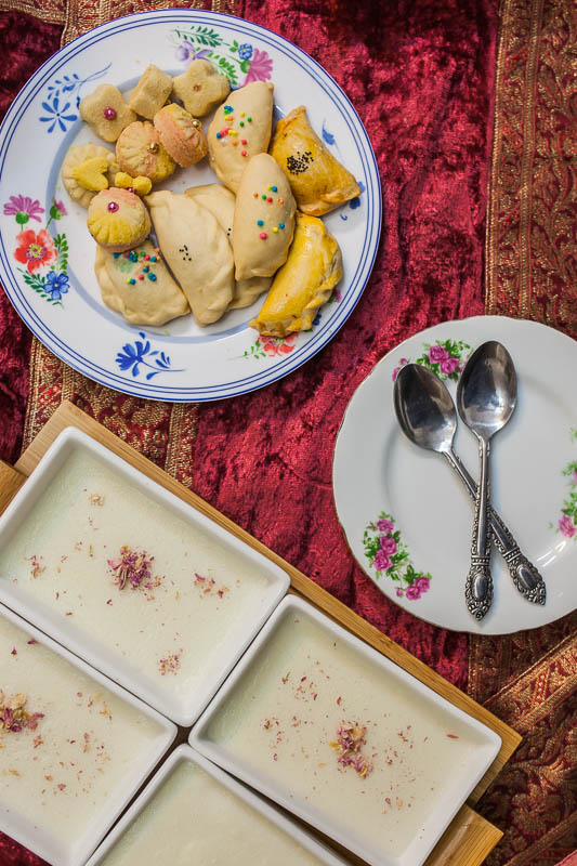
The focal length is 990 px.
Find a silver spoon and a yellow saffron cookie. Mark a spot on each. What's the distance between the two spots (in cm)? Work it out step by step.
Silver spoon: at (485, 422), depth ≈ 51.1 cm
Yellow saffron cookie: at (301, 280), depth ≈ 50.7 cm
Offset in the image plane ≈ 12.0 cm
Depth offset = 51.1 - 50.7 = 0.4 cm
Total distance = sqrt(offset in the image plane^2 + depth offset^2) = sqrt(12.0^2 + 0.4^2) = 12.0 cm
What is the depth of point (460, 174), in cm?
54.0
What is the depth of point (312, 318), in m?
0.512
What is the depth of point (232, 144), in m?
0.511
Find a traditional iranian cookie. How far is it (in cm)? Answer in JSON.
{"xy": [194, 252], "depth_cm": 51.2}
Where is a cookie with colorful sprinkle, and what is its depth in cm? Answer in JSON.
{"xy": [262, 219], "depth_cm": 50.3}
